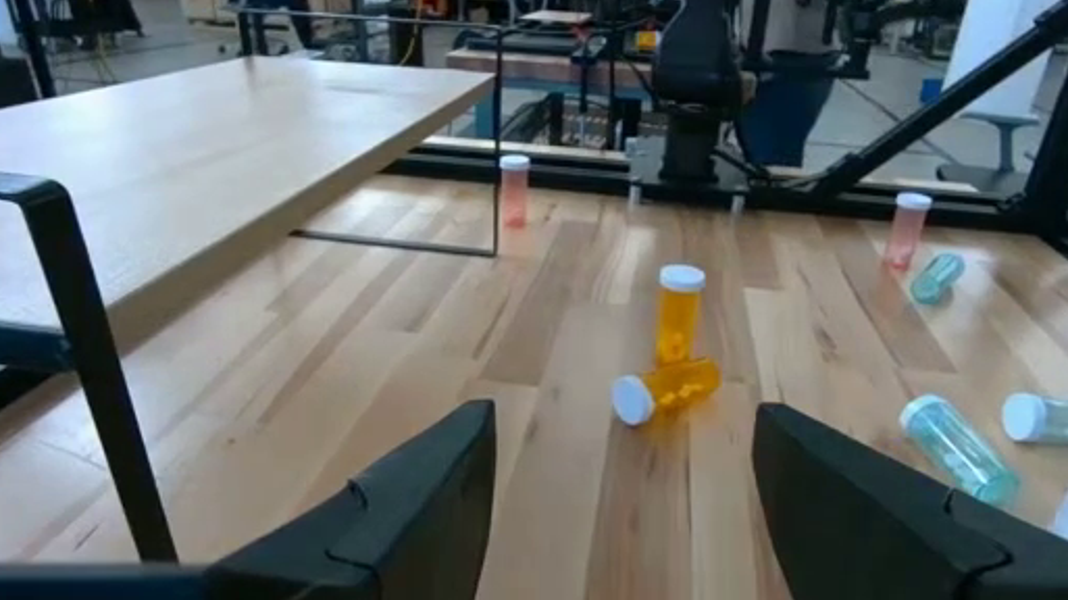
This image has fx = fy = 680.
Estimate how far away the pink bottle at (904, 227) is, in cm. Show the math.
Real span ≈ 6.5 cm
Opposite edges: (892, 265), (916, 193)
Span in the image = sqrt((916 - 892)^2 + (265 - 193)^2) = 76 px
Distance = focal length * real span / span in the image = 680 * 6.5 / 76 = 58.2 cm
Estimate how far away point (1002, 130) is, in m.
2.619
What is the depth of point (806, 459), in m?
0.087
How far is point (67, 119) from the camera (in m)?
0.321
